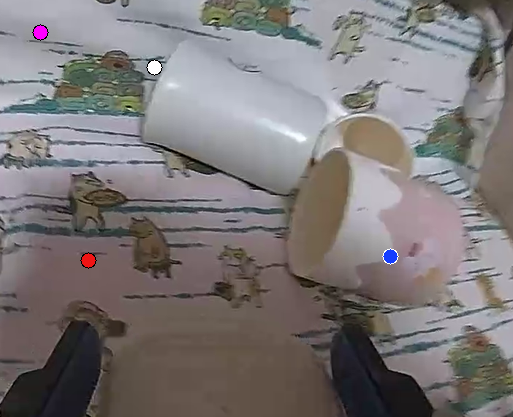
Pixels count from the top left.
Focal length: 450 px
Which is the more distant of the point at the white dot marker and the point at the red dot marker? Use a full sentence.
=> Of the two, the point at the white dot marker and the point at the red dot marker, the farther is the point at the white dot marker.
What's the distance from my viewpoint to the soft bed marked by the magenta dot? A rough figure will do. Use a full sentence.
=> The soft bed marked by the magenta dot appears at a camera distance of 267 millimeters.
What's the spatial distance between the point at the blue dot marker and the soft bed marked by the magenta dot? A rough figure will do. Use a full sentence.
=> The distance of the point at the blue dot marker from the soft bed marked by the magenta dot is about 268 millimeters.
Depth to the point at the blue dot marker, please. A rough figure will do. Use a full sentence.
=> The distance from the camera to the point at the blue dot marker comes out to 242 millimeters.
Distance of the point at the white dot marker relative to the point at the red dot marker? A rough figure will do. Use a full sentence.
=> The distance of the point at the red dot marker from the point at the white dot marker is about 161 millimeters.
